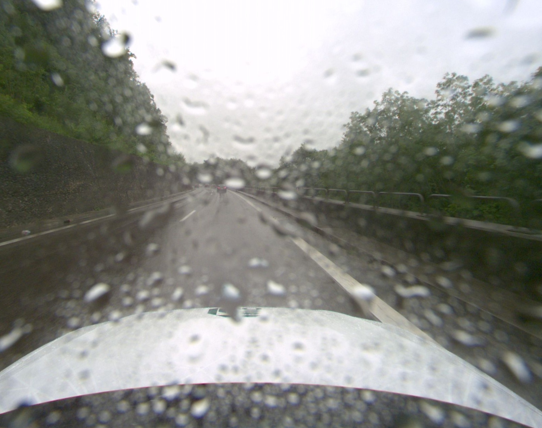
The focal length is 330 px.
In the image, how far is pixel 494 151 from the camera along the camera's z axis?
20.6 m

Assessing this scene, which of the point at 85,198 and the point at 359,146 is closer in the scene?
the point at 85,198

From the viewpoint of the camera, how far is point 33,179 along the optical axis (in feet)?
40.4

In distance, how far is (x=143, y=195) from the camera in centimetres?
2833

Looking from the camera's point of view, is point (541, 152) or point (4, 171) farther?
point (541, 152)

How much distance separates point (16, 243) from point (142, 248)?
3.74 meters

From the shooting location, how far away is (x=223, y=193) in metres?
60.1

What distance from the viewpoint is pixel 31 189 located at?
467 inches

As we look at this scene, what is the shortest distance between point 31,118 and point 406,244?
1653 cm

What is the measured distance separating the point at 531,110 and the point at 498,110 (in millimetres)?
2504

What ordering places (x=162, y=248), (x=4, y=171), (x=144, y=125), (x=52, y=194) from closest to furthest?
(x=162, y=248) → (x=4, y=171) → (x=52, y=194) → (x=144, y=125)

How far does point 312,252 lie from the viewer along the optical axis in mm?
7442

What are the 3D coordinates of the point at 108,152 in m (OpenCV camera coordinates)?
(-11.67, -4.29, 21.92)

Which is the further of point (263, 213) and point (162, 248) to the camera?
point (263, 213)

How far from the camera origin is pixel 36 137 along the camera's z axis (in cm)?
1316

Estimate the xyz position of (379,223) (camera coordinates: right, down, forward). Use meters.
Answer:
(2.35, 0.17, 7.80)

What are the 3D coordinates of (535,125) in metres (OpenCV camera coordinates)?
(12.16, -4.16, 16.78)

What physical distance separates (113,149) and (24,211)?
12.4m

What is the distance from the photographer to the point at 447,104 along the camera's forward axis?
25.6m

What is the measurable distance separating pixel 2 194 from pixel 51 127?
6690 millimetres

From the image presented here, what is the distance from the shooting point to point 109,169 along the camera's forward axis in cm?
2107

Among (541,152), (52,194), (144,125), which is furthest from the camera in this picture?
(144,125)

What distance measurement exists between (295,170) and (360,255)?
55.9 m
